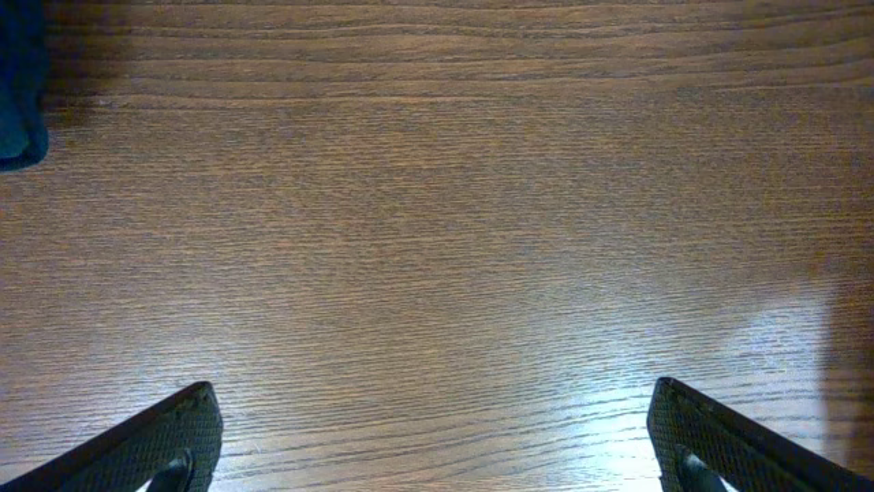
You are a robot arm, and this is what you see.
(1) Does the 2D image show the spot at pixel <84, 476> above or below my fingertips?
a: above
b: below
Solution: b: below
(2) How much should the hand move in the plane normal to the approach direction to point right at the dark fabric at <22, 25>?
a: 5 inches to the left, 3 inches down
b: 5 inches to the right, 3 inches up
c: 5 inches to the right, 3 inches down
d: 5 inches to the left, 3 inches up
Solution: d: 5 inches to the left, 3 inches up
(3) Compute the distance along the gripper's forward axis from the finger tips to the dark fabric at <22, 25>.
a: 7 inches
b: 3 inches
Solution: b: 3 inches
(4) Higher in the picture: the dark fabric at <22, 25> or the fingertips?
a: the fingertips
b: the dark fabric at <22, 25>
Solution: b: the dark fabric at <22, 25>
